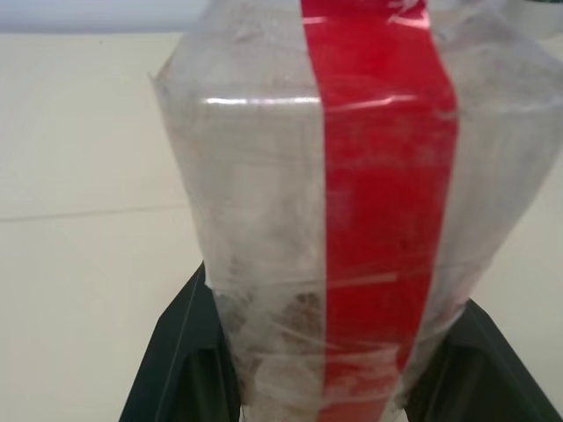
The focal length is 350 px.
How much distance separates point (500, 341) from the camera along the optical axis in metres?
0.066

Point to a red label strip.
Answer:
(383, 201)

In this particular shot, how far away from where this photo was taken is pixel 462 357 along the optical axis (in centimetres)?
6.3

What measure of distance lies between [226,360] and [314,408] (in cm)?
1.9

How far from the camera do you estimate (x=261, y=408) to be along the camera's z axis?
6.8 centimetres

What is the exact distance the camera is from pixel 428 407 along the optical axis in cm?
6.7

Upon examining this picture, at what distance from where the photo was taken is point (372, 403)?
0.065 m

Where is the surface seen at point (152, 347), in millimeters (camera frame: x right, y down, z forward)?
(-23, 25, 62)

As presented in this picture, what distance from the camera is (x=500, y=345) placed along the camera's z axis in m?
0.065

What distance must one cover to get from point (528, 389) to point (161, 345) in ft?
0.210

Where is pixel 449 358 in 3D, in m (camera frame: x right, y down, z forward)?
(0.031, 0.028, 0.064)

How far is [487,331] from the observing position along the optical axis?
6.7 centimetres

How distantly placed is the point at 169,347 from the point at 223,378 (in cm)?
1.2

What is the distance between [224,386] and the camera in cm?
6.5
